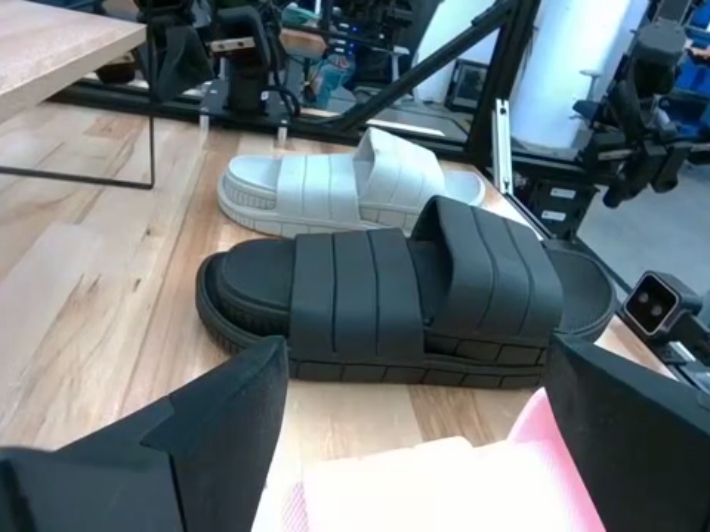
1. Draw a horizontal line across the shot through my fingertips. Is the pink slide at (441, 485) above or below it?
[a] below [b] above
a
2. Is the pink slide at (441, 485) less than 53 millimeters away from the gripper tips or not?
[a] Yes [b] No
b
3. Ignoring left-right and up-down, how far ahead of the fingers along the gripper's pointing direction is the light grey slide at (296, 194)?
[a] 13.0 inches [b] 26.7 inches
a
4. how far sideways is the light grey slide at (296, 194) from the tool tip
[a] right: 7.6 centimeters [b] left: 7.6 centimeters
b
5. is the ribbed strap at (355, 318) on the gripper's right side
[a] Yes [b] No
b
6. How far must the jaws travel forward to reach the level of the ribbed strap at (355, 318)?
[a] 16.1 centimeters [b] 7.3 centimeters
a
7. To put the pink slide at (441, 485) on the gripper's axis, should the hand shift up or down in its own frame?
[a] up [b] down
b
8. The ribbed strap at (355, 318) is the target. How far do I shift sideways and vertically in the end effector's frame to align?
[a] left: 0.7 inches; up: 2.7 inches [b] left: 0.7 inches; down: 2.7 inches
b
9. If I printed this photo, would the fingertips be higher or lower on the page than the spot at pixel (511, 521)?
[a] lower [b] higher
b
